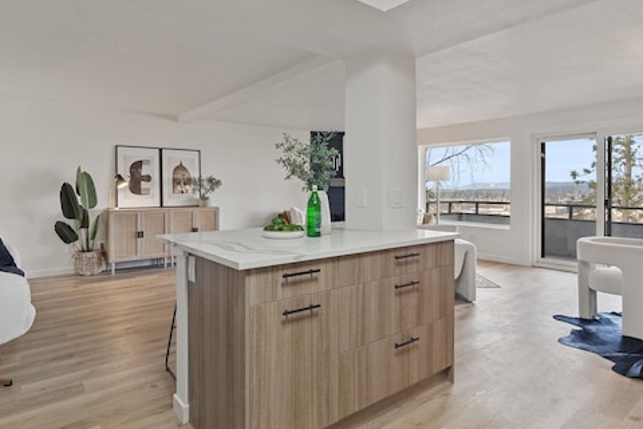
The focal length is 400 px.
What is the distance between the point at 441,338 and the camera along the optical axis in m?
2.37

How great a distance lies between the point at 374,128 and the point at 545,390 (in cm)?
186

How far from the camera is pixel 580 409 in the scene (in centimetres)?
218

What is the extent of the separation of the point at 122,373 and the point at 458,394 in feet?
6.69

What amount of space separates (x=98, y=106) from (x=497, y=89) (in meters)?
5.14

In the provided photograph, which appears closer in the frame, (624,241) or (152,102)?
(624,241)

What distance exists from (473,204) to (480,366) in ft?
15.8

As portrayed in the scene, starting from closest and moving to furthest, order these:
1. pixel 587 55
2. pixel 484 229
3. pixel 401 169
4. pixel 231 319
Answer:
pixel 231 319, pixel 401 169, pixel 587 55, pixel 484 229

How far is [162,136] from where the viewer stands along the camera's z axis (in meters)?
6.10

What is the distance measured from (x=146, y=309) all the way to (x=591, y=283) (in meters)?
4.04

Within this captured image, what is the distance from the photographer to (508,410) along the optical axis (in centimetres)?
216

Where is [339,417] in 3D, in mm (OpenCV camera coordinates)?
(82, 911, 1885)

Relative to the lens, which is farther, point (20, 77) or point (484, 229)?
point (484, 229)

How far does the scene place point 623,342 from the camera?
3.09 metres

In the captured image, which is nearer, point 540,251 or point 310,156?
point 310,156

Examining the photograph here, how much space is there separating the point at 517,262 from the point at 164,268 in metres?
5.23

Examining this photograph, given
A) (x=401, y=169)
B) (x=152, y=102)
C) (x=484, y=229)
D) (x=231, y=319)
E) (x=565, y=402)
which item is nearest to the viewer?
(x=231, y=319)

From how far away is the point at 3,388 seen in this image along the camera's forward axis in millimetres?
2433

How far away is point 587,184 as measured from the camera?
548cm

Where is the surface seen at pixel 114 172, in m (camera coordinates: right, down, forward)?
(-2.95, -0.61, 5.76)

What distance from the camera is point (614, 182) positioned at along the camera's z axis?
519 centimetres

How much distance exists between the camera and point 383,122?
2.63 meters

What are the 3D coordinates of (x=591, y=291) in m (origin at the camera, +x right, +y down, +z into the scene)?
(2.38, 0.67, 3.59)
